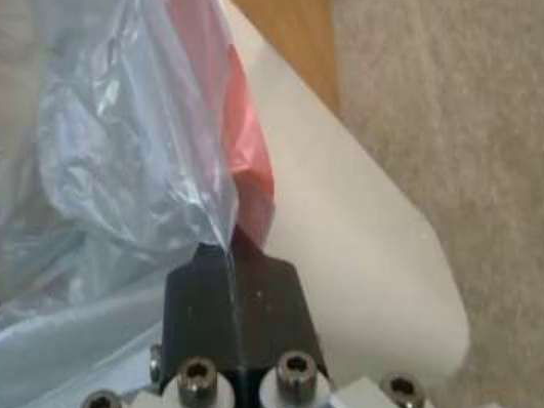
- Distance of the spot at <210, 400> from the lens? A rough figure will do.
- ~9 cm
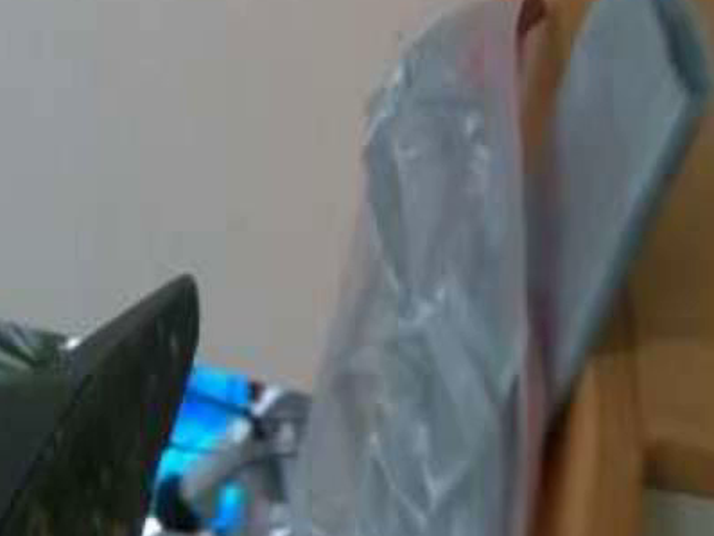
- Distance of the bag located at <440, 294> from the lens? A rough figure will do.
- ~23 cm
